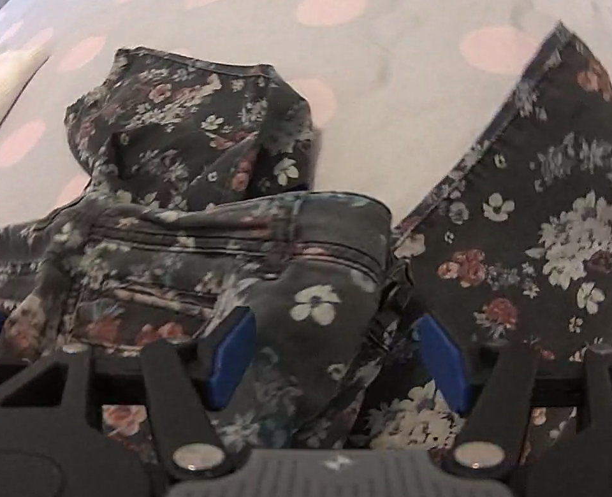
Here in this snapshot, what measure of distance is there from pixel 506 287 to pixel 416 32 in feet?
0.794

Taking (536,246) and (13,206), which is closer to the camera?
(536,246)

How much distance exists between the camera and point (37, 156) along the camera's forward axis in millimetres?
442

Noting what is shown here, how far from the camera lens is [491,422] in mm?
65

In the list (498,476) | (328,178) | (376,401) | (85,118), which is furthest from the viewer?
(85,118)

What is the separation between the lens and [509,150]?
0.260 metres

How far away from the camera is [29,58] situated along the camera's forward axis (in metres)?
0.529

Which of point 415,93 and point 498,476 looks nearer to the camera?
point 498,476

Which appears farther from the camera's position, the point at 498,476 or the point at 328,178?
the point at 328,178

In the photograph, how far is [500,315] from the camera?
0.773 feet

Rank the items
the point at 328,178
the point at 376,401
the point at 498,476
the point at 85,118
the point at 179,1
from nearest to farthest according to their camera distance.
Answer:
the point at 498,476 < the point at 376,401 < the point at 328,178 < the point at 85,118 < the point at 179,1

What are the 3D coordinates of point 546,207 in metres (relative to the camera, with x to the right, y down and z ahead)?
(0.135, -0.021, 0.247)

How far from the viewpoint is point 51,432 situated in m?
0.060

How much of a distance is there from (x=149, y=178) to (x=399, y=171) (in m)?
0.176

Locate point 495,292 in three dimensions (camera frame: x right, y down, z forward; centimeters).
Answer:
(10.0, 2.4, 24.2)

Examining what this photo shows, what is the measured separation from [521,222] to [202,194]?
0.198 m

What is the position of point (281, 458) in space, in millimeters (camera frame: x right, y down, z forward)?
(-4, 28, 59)

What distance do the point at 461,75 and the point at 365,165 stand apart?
0.108 m

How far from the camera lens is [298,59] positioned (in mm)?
392

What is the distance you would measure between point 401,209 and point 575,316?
4.84 inches

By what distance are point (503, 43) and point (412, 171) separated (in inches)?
5.82

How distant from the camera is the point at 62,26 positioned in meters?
0.605

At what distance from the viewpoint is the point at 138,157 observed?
1.140 feet
